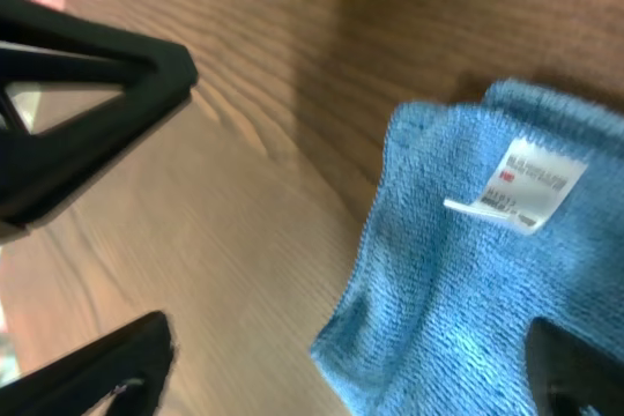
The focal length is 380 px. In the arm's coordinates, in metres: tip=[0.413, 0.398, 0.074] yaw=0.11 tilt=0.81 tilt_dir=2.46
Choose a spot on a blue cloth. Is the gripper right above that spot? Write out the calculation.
Blue cloth: pixel (610, 273)
Going straight down, the gripper lands at: (440, 312)
Gap right in the picture ≈ 0.055 m
Gap up in the picture ≈ 0.017 m
Picture right, in the arm's axes = (cos(yaw), sin(yaw)) = (cos(0.11), sin(0.11)) = (0.994, 0.110)
Picture up, in the arm's axes = (-sin(yaw), cos(yaw)) = (-0.110, 0.994)
Move = gap right * picture right + gap up * picture up = 0.055 * (0.994, 0.110) + 0.017 * (-0.110, 0.994) = (0.053, 0.023) m
Target = tip + move = (0.413, 0.398) + (0.053, 0.023) = (0.466, 0.421) m
Distance to move = sqrt(0.053^2 + 0.023^2) = 0.058 m
Lined up (within 0.02 m)? 0.058 >= 0.02, so no
